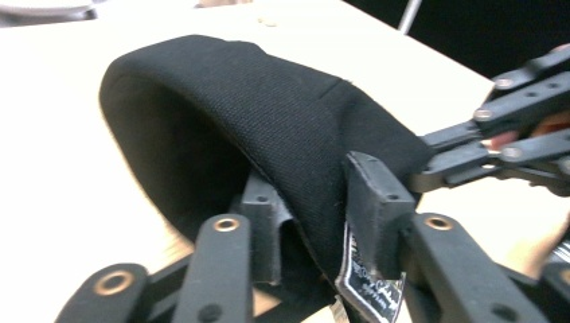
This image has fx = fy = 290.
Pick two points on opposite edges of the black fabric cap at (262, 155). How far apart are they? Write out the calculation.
True size ≈ 9.5 cm
Endpoints: (133, 52), (343, 219)
Size in pixels = √((343 − 133)² + (219 − 52)²) = 268 px
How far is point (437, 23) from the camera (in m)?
0.942
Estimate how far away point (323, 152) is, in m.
0.100
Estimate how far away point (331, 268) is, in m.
0.094
